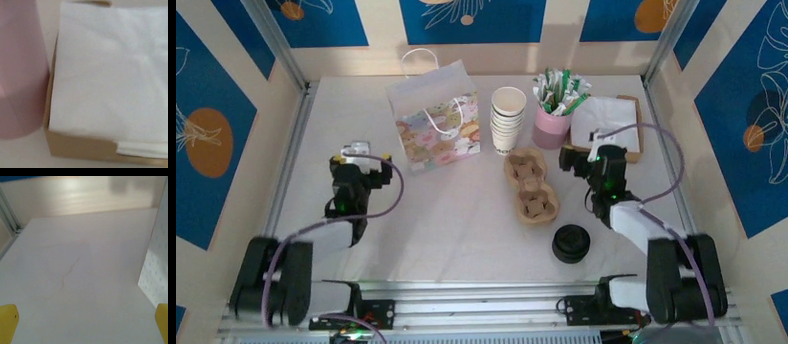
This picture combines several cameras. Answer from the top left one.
What is the distance between the camera and the napkins at 142,66?
235 mm
Estimate the camera's range to pixel 139,106.
204 mm
between pixel 64,53 and pixel 17,86 which is further from camera
pixel 64,53
Has pixel 134,90 got more than 300 mm of space between it and the camera? Yes or no?
no
Give the depth of pixel 146,78 relative to the camera.
225 mm
how far between pixel 146,78 and the napkins at 142,66
17 mm
Tell me how far it is between pixel 64,53 and pixel 56,158.
114 mm
